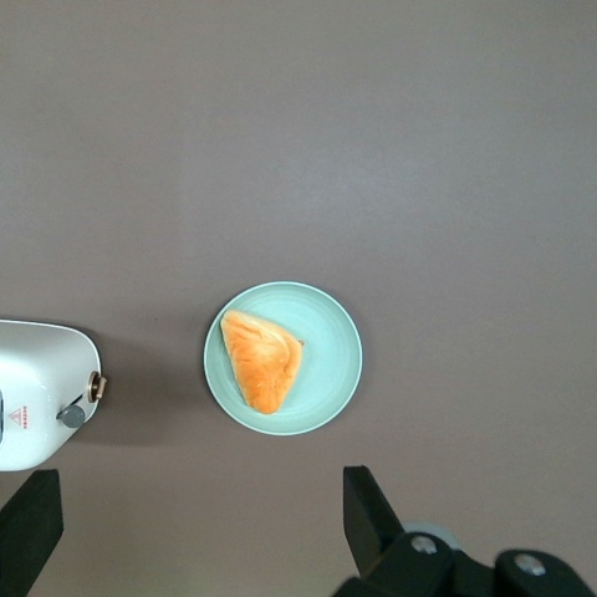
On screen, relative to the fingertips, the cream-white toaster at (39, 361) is higher.
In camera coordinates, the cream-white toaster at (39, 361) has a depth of 50.0 centimetres.
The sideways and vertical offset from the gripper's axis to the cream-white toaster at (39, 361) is 19.9 centimetres to the left and 5.5 centimetres down.
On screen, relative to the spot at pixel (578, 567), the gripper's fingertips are higher.
